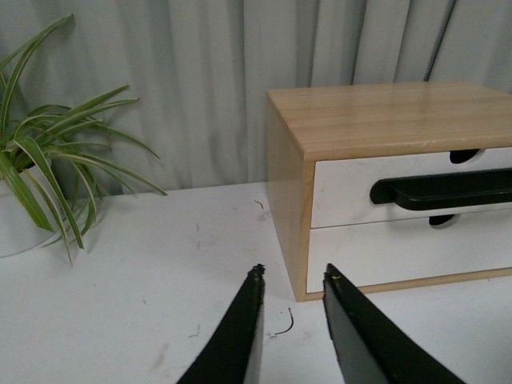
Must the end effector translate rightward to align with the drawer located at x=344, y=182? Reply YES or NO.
YES

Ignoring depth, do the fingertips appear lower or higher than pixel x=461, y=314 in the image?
higher

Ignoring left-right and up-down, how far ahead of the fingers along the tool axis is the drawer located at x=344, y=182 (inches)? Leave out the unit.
8.0

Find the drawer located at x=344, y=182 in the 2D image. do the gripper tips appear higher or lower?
lower

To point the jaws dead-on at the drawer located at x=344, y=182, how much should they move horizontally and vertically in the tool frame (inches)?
3.1 to the right, then 3.0 down

